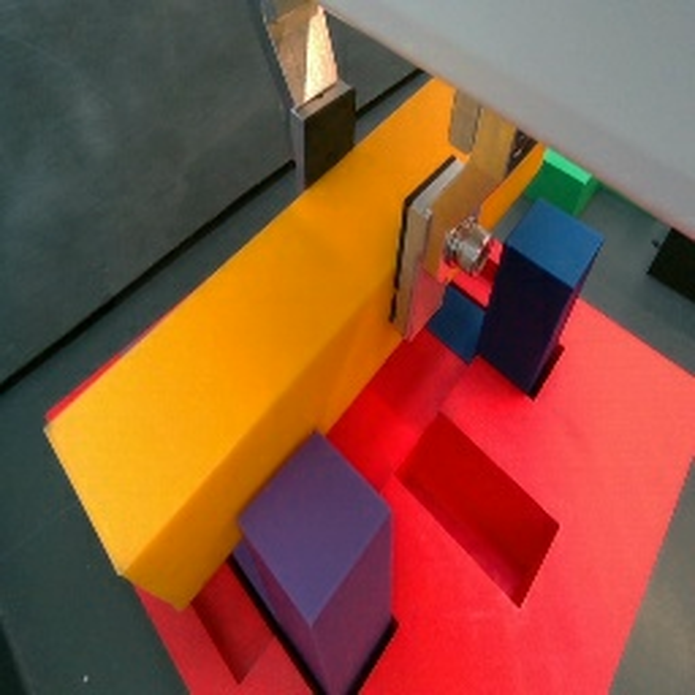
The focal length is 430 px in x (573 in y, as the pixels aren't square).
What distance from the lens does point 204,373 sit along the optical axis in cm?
10.5

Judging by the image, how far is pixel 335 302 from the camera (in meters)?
0.117

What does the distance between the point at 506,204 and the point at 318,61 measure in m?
0.099

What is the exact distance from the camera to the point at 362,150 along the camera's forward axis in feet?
0.478

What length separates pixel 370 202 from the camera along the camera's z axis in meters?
0.135

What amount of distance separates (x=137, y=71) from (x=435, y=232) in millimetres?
300

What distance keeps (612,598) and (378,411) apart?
0.111m

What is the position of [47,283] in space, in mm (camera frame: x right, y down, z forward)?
(-197, -34, 285)

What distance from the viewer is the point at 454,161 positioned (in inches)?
4.49

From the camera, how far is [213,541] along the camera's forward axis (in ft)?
0.362

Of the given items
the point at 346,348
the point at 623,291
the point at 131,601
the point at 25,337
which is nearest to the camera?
the point at 346,348

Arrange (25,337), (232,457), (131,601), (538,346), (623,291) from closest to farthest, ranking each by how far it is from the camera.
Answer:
(232,457) < (538,346) < (131,601) < (25,337) < (623,291)

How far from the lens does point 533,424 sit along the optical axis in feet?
0.646

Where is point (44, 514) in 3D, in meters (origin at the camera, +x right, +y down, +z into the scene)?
(-0.165, 0.069, 0.236)

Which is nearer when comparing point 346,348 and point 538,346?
point 346,348

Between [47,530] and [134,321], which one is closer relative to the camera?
[47,530]

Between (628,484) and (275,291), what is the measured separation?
166 millimetres

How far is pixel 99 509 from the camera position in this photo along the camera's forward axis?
9.0cm

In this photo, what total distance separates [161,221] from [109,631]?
214mm

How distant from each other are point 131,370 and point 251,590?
0.106m

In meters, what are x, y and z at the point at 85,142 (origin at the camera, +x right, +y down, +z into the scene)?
(-0.178, -0.110, 0.295)

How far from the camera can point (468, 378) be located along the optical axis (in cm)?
21.0
